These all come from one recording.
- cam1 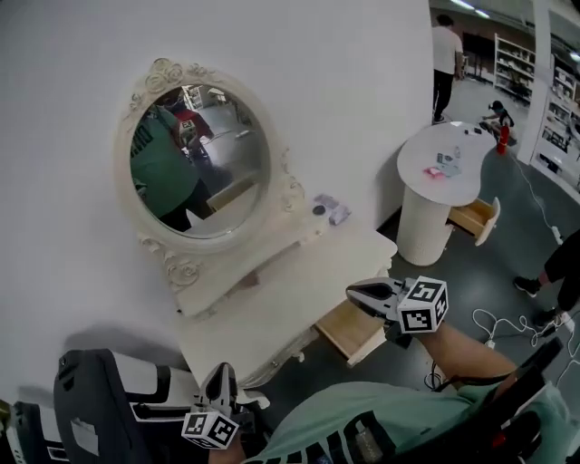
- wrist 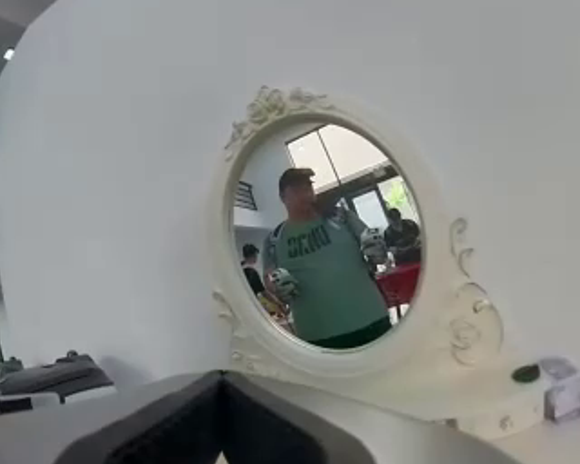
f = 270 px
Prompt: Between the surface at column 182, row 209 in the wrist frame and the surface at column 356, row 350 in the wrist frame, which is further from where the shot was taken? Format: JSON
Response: {"result": "surface at column 182, row 209 in the wrist frame"}

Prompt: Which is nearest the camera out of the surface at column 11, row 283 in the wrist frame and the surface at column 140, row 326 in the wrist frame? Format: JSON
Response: {"result": "surface at column 140, row 326 in the wrist frame"}

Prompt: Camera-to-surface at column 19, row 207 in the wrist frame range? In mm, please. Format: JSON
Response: {"result_mm": 1165}

